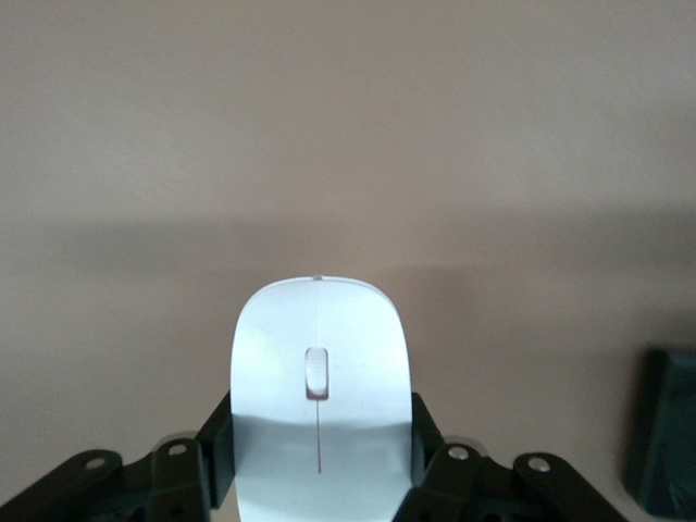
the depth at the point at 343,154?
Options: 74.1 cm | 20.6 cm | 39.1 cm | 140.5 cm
20.6 cm
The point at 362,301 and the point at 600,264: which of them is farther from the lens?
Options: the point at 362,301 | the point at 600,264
the point at 600,264
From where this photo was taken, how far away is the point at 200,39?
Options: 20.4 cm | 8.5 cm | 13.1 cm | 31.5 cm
20.4 cm
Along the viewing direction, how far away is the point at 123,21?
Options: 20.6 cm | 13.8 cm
20.6 cm
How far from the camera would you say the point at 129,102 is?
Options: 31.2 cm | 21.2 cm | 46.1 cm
21.2 cm
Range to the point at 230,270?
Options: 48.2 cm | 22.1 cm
22.1 cm
